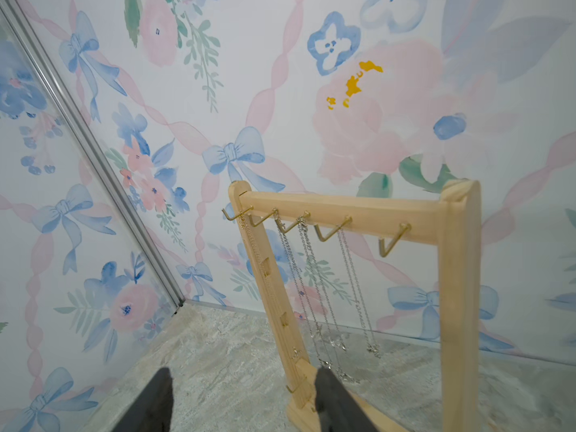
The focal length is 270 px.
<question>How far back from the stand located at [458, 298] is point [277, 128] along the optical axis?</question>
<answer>I'd say 26.5 centimetres.</answer>
